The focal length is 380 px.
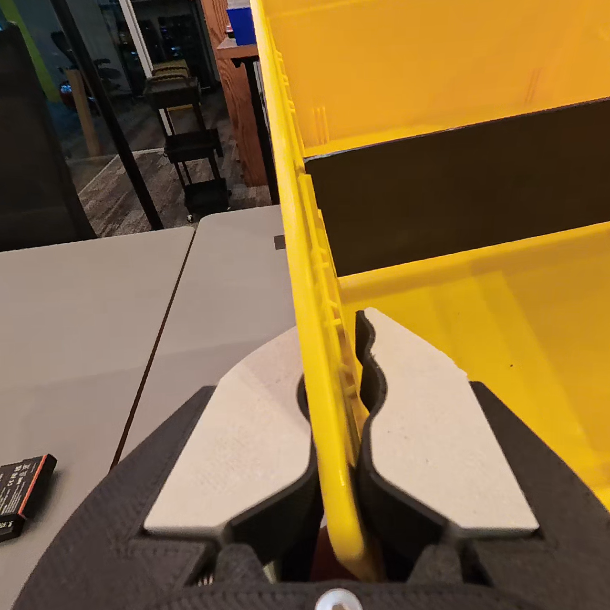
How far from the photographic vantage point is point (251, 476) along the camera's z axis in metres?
0.069

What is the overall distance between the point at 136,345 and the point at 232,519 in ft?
1.552

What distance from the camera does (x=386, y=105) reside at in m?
0.274

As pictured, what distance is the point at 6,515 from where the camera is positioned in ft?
1.032

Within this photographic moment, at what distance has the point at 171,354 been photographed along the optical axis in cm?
46.4

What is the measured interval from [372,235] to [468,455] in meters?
0.139

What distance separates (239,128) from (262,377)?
2.904 m

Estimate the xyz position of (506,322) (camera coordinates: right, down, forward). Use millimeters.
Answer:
(103, 10, 188)

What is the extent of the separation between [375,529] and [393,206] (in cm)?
14.5

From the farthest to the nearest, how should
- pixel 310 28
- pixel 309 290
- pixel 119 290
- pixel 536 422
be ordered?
1. pixel 119 290
2. pixel 310 28
3. pixel 536 422
4. pixel 309 290

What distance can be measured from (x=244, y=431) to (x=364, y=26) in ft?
0.836

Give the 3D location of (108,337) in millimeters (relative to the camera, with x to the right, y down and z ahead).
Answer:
(-248, 45, 515)

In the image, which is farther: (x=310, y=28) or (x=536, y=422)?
(x=310, y=28)

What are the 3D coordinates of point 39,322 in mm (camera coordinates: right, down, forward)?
(-361, 29, 568)

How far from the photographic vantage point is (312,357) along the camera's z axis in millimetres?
89

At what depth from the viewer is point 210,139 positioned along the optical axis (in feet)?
8.001

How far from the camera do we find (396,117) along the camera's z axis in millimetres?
280

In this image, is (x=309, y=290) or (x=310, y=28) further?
(x=310, y=28)

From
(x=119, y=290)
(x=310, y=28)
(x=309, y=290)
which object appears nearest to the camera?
(x=309, y=290)

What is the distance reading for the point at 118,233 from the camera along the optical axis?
2594mm

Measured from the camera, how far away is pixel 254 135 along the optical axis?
2.769 meters

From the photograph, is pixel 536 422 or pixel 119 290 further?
pixel 119 290

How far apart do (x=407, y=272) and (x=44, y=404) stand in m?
0.423
